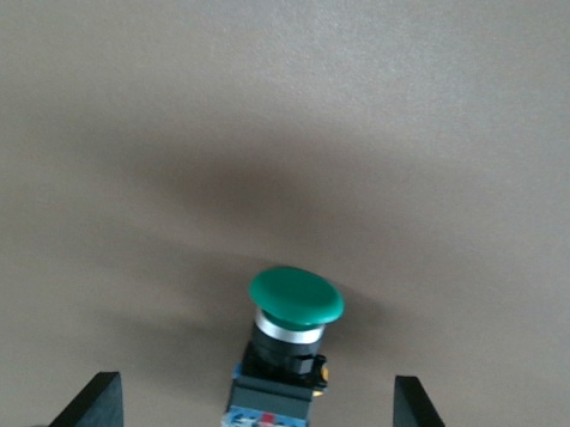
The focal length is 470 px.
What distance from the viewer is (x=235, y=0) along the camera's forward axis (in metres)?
0.183

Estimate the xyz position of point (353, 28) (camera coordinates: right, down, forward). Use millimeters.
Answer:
(27, -73, 183)

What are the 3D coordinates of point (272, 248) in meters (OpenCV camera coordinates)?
(-0.006, 0.015, 0.205)

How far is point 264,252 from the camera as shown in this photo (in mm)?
206

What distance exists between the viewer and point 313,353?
189 mm

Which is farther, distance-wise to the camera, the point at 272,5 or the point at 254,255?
the point at 254,255

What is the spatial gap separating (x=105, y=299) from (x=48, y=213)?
0.152 feet

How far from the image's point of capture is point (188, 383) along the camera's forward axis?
0.732 ft

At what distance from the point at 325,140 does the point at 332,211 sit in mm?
30

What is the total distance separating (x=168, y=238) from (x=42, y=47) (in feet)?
0.307

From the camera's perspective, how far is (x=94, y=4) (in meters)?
0.185

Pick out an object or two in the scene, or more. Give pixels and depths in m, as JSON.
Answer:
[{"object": "green-capped button", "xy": [286, 372], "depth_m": 0.188}]

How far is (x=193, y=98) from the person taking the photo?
0.192 metres

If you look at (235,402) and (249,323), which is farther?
(249,323)

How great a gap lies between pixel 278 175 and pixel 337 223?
0.033 meters

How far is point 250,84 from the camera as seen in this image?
19.0 centimetres

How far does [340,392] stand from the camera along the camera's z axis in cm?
22.1

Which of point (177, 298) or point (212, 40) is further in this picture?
point (177, 298)
